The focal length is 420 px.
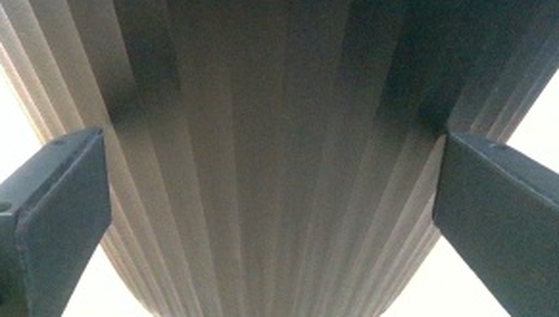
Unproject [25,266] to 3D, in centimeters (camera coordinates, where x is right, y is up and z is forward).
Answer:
(-4.1, -1.8, 6.4)

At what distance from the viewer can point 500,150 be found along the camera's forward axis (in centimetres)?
9.1

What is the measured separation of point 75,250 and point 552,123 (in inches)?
13.66

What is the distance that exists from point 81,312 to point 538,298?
20.9 cm

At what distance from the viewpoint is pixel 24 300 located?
0.07 m

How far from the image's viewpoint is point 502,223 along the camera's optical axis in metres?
0.09

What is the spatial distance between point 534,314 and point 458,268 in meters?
0.17

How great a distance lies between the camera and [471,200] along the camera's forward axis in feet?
0.31

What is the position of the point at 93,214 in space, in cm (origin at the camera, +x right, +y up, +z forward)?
(-4.2, -1.3, 9.0)

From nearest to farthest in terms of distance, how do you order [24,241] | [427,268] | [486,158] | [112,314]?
[24,241] → [486,158] → [112,314] → [427,268]

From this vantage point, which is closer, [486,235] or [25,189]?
[25,189]

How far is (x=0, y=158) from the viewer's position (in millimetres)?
284

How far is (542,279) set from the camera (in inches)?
3.01

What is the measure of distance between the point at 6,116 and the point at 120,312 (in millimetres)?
206

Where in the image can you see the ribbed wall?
(260, 143)

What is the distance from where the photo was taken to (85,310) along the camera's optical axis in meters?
0.21

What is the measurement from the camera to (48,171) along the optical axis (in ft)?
0.24
